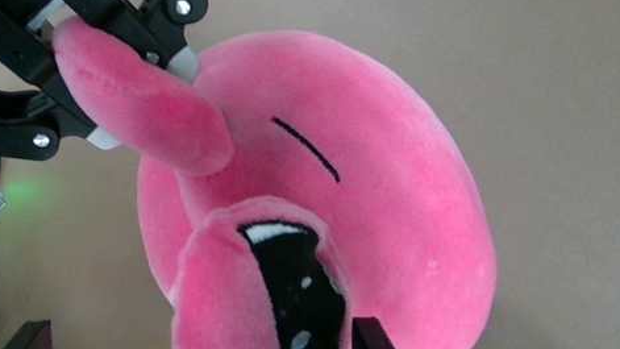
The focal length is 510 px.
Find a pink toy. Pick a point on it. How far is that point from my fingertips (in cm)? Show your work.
Where the fingertips would meet: pixel (202, 327), depth ≈ 16.4 cm
Pink toy: pixel (310, 202), depth ≈ 15.9 cm
Ahead = object depth − fingertip depth = 15.9 − 16.4 = -0.5 cm
Right of the fingertips ≈ 3.4 cm
Down from the fingertips ≈ -4.1 cm
Straight-line distance = √(ahead² + right² + down²) = √((-0.5)² + 3.4² + (-4.1)²) = 5.3 cm
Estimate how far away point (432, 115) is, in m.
0.173
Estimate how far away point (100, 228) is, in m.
0.751
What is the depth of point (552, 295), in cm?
50.3
